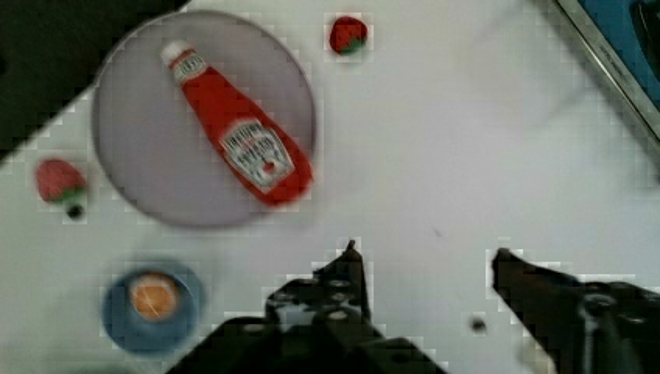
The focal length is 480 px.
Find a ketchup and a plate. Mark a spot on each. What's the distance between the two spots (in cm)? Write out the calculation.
Ketchup: at (266, 161), depth ≈ 49.1 cm
Plate: at (168, 173), depth ≈ 53.4 cm
Offset across the image ≈ 11.5 cm
Depth offset = 53.4 - 49.1 = 4.3 cm
Distance = sqrt(offset across the image^2 + depth offset^2) = sqrt(11.5^2 + 4.3^2) = 12.3 cm
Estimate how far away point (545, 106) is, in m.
0.550
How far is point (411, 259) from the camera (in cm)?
54.5
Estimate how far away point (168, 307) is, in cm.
53.0
